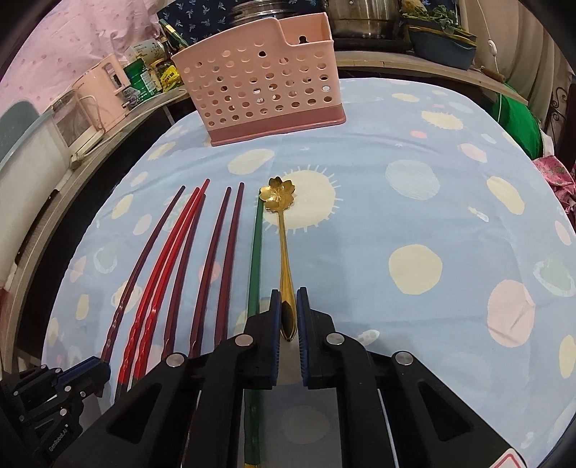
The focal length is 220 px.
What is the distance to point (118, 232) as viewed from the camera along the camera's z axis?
221 mm

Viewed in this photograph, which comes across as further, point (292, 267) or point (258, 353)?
point (292, 267)

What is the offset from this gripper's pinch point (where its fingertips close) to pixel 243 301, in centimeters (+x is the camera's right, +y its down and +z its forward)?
(-3.0, 0.1, 0.7)

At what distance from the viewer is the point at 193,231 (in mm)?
183

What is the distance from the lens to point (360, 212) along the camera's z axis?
15.3 centimetres

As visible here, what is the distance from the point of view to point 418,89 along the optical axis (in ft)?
0.966

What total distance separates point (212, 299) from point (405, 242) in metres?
0.134

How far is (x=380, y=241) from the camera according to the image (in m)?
0.137

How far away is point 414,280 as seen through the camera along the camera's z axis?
116 mm

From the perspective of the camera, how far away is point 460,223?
0.417 ft

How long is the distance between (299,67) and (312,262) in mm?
205

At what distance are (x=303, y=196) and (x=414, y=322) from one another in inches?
4.85

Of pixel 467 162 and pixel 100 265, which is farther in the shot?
pixel 100 265

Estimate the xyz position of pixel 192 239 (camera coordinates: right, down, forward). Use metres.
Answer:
(-0.082, -0.002, 0.177)

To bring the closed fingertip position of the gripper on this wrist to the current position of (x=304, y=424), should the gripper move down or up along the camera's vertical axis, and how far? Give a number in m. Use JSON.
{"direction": "down", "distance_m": 0.057}

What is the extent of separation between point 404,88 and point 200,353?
18.99 inches

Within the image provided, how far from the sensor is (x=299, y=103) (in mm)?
224

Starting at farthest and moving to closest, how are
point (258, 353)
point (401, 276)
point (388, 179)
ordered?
point (388, 179) > point (401, 276) > point (258, 353)

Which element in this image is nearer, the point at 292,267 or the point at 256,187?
the point at 292,267

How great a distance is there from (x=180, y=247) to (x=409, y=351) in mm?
185

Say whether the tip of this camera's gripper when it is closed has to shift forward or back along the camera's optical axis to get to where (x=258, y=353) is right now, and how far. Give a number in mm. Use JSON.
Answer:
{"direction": "back", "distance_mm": 56}

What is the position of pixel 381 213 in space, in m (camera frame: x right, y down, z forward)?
(0.065, -0.020, 0.149)

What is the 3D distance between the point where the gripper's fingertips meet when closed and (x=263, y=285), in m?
0.022

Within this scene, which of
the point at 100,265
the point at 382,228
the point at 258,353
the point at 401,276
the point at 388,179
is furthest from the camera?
the point at 100,265

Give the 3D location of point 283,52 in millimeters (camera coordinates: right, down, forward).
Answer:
(-6, -197, 170)

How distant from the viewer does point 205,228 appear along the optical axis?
18.2 centimetres

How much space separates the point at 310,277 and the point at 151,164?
34.0cm
